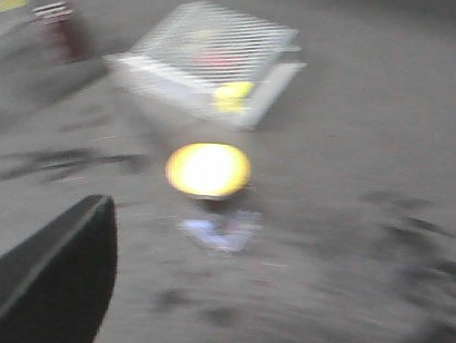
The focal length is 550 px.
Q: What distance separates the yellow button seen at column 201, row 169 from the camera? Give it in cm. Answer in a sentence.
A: The z-distance from the camera to the yellow button seen at column 201, row 169 is 34.3 centimeters.
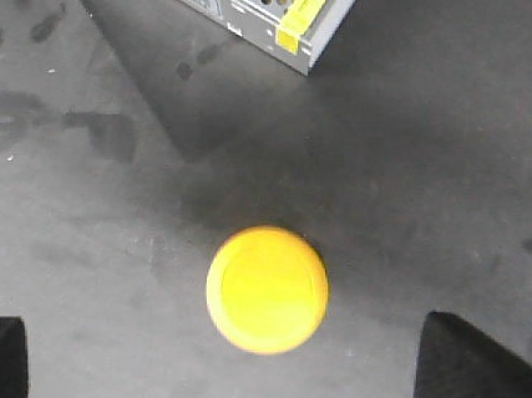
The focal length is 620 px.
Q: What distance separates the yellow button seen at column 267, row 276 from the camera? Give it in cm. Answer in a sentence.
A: The z-distance from the camera to the yellow button seen at column 267, row 276 is 19.8 centimeters.
